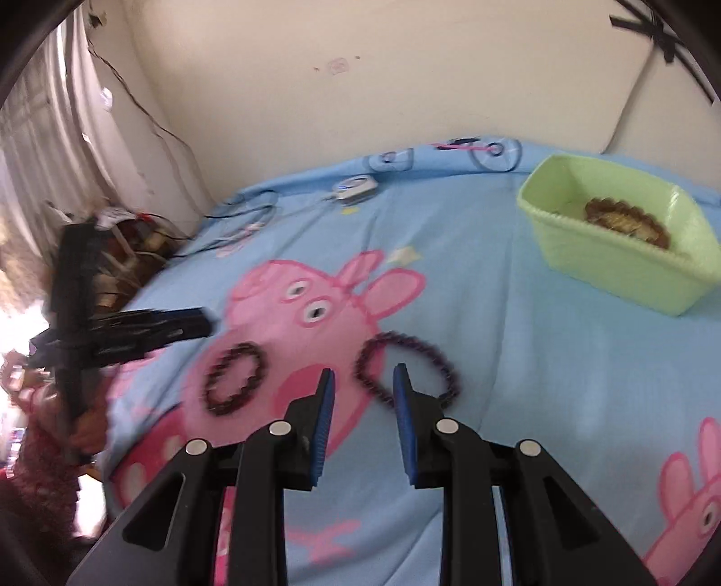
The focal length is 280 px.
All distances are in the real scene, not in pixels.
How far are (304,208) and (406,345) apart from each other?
1.075 feet

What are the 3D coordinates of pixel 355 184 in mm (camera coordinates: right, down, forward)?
(-11, -188, 394)

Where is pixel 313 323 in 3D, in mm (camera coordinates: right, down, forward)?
(-39, 12, 215)

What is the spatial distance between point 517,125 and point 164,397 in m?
0.53

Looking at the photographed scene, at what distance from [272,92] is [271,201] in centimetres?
22.8

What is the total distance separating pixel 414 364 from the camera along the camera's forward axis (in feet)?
0.53

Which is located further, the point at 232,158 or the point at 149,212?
the point at 149,212

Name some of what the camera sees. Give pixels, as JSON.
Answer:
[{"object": "purple bracelet", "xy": [406, 343]}, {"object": "green basket", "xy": [622, 280]}, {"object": "brown bracelet", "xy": [627, 221]}]

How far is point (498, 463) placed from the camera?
2.42 inches

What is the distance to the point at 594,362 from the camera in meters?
0.11

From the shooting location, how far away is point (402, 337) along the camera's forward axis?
17.8cm

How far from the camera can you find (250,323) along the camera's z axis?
0.802 feet

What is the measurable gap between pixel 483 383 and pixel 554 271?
0.11 meters

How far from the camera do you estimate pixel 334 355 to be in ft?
0.61

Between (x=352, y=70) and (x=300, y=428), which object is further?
(x=352, y=70)

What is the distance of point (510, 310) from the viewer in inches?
6.36

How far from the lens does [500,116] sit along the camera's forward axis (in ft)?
0.89

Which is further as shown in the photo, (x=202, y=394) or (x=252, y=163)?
(x=252, y=163)
